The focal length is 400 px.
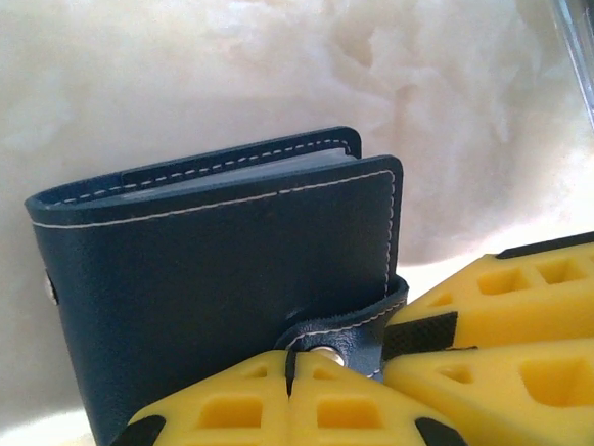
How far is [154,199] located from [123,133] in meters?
0.020

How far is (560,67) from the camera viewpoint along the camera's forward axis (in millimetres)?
152

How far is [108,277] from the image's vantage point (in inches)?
2.63

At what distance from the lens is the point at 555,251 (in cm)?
9.7

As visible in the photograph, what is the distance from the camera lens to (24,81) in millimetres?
67

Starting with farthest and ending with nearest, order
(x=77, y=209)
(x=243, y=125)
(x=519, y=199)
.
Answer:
(x=519, y=199) → (x=243, y=125) → (x=77, y=209)

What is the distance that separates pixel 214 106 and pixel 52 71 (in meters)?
0.030

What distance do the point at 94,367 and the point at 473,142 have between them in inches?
5.01

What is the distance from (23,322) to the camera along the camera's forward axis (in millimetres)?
76

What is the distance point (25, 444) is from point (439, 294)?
9.6 centimetres

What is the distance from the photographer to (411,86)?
0.115m

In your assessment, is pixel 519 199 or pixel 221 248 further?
pixel 519 199

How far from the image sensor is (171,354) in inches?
3.02

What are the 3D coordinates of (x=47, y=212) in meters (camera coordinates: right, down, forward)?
(-0.040, -0.002, 0.062)

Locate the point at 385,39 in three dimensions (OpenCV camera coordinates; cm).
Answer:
(2.3, -4.8, 10.6)

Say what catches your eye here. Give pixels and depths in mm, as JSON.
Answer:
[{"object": "card holder", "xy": [222, 275], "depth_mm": 77}]

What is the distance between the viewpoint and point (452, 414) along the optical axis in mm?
64
